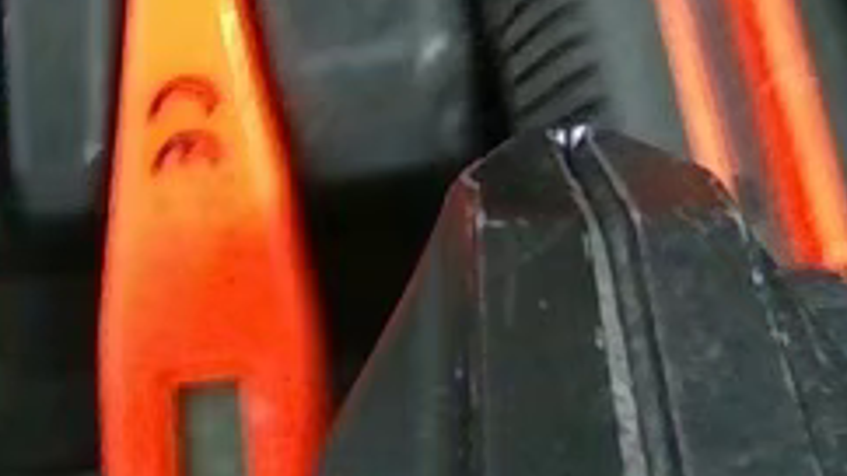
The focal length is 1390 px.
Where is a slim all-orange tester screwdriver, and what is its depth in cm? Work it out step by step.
Position in the image: (215, 365)
Endpoints: (106, 274), (309, 274)
Apparent size = 309 − 106 = 203 px
True size ≈ 1.6 cm
Distance = focal length × true size ÷ apparent size = 1390 × 1.6 ÷ 203 = 11.0 cm
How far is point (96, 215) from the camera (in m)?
0.114
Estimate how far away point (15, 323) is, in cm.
11.2
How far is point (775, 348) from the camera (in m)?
0.070
